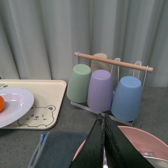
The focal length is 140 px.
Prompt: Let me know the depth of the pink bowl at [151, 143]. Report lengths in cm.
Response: 27.9

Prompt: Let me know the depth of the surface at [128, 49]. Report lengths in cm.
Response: 56.7

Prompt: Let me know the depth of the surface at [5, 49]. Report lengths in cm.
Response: 56.2

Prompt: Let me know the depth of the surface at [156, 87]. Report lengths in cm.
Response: 61.0

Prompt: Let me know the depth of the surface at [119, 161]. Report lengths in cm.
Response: 6.5

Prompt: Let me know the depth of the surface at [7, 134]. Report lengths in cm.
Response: 41.2

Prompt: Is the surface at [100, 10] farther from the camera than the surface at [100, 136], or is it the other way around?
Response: surface at [100, 10]

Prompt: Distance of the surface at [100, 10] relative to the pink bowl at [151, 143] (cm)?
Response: 43.8

